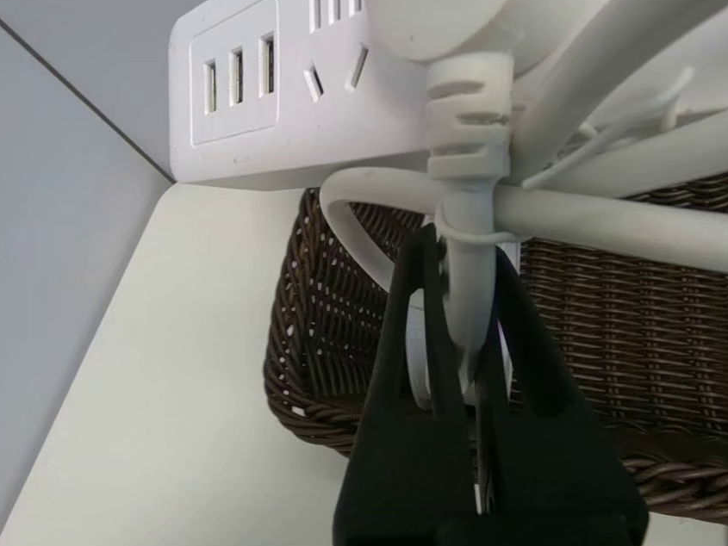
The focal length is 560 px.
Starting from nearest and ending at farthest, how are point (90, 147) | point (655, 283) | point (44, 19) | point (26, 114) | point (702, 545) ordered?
point (702, 545)
point (655, 283)
point (44, 19)
point (26, 114)
point (90, 147)

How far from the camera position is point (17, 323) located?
0.387 m

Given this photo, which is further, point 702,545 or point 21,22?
point 21,22

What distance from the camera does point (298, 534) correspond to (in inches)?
12.23

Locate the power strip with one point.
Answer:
(302, 82)

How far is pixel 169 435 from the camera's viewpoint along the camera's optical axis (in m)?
0.371

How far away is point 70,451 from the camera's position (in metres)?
0.393

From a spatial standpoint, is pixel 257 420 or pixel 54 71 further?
pixel 54 71

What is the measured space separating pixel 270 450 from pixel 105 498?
0.116 meters

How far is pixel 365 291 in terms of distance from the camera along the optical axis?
29.3 centimetres

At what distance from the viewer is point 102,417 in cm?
39.6

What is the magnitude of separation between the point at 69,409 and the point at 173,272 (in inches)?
4.72

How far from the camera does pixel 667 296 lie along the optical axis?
28.7 centimetres

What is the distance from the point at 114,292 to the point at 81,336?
0.140 feet

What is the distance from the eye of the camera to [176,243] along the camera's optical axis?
0.454 m

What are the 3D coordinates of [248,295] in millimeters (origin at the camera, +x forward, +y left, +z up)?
(404, 81, -16)

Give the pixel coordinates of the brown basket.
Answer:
(716, 341)

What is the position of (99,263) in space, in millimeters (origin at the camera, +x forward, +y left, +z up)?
(443, 203, 8)

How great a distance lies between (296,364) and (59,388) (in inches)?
10.25
